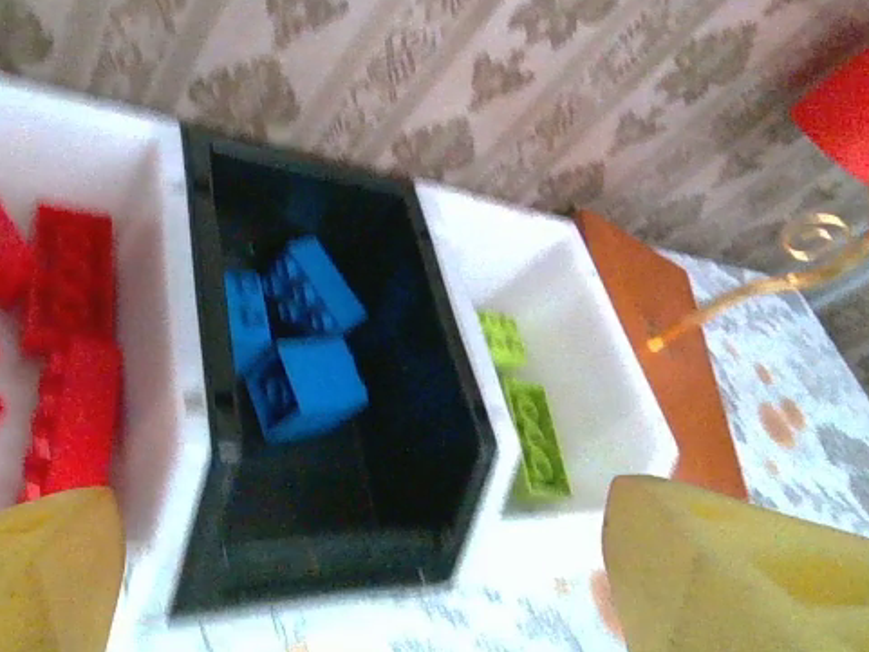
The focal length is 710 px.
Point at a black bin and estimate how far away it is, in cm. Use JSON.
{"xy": [365, 502], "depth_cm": 32.3}
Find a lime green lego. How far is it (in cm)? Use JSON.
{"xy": [506, 344], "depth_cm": 40.7}
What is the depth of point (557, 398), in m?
0.396
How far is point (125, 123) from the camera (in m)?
0.277
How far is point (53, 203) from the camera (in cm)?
29.7
